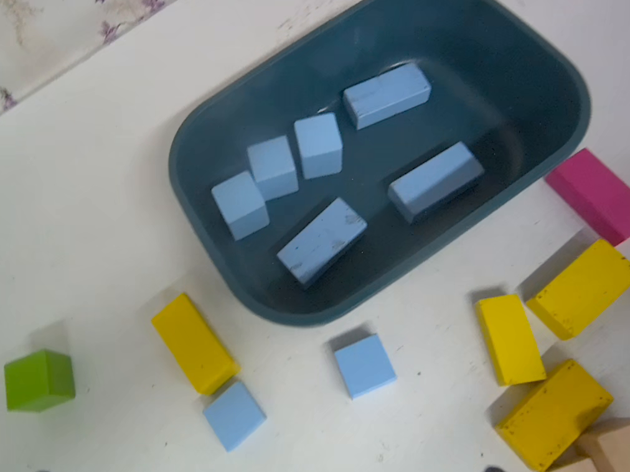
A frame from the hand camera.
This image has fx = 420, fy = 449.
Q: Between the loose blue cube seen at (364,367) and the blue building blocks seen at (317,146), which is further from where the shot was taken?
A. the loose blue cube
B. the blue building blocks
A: B
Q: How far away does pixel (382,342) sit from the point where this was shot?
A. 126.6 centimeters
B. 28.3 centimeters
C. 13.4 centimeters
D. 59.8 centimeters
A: B
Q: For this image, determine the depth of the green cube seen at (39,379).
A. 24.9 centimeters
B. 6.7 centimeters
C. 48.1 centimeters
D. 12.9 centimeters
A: A
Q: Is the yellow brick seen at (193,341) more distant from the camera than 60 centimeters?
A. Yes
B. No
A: B
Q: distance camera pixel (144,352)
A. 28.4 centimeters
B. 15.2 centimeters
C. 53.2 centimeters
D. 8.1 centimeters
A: A
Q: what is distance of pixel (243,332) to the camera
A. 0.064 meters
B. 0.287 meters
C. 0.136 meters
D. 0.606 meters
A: B
